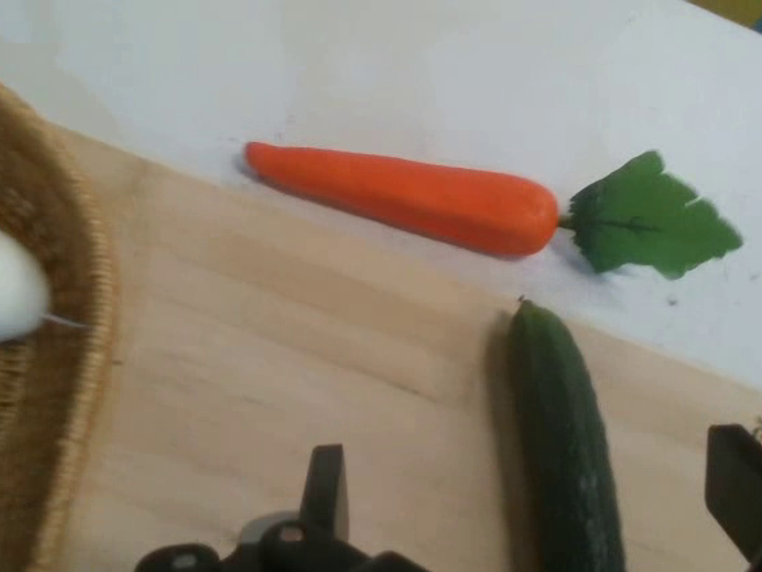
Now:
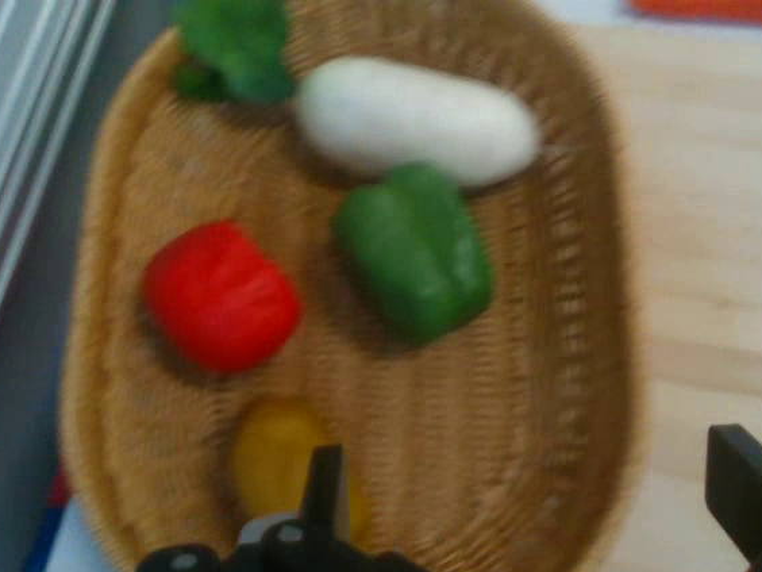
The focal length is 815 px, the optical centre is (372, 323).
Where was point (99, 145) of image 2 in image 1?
out of view
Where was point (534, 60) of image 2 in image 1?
[51, 216]
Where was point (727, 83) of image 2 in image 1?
[312, 284]
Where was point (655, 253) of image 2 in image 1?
[173, 469]
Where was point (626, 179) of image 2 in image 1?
[80, 397]
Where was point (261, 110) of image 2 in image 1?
out of view
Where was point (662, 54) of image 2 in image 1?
[253, 236]
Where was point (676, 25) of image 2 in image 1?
[278, 206]
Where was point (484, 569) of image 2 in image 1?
out of view
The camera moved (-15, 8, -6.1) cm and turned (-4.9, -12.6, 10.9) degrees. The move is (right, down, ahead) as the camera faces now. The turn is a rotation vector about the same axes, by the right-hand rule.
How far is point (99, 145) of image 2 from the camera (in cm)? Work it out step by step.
Match in image 1: out of view, so can't triangulate
Depth ≈ 42.2 cm
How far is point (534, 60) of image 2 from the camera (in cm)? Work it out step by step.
Match in image 1: (51, 216)
Lens distortion: small
Without the rotation = (51, 216) rotated by (4.9, 12.6, -10.9) degrees = (221, 197)
Parallax in x = 221 - 534 = -313 px
Pixels from centre = 221 - 372 = -151 px
Depth = (focal length · move right - pixels from centre · move ahead) / parallax = (815 · (-15) - (-151) · (-6.1)) / (-313) = (-12225 - 921.1) / (-313) = -13146.1 / (-313) = 42.0 cm
